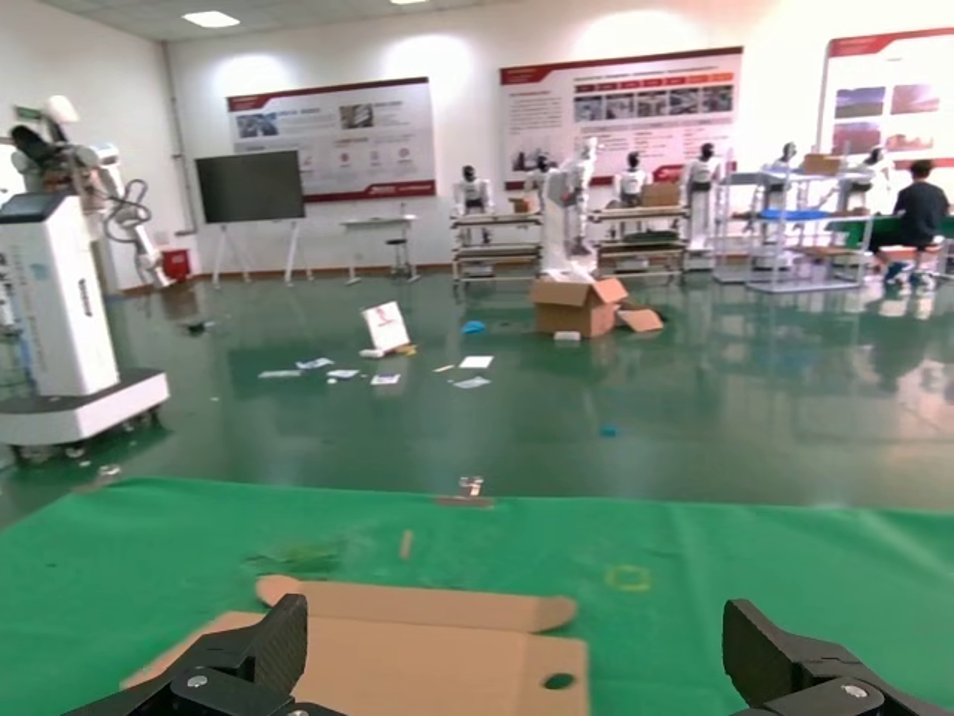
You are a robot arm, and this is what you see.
the box at <582, 306> real width (m):
0.36
the box at <582, 306> span (m):
0.60
